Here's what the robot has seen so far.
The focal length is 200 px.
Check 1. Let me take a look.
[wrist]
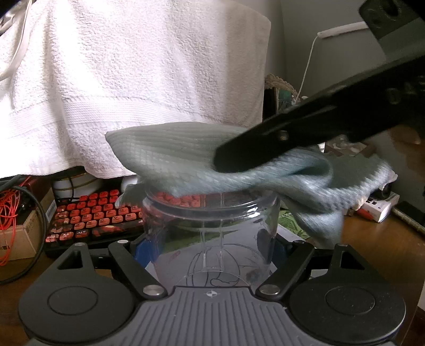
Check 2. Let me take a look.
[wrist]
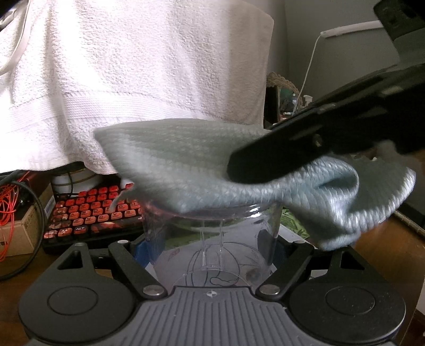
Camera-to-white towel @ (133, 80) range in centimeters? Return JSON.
{"value_cm": 26.6}

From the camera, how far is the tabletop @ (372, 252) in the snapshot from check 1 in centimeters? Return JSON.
{"value_cm": 18.5}

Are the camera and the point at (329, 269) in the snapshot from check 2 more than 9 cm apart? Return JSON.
{"value": false}

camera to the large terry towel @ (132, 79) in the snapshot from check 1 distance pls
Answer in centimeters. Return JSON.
{"value_cm": 26.9}

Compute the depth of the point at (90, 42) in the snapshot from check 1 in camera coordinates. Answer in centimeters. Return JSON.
{"value_cm": 20.0}

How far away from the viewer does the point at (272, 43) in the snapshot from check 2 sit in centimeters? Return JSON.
{"value_cm": 43.1}

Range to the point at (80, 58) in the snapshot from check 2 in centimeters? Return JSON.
{"value_cm": 19.8}

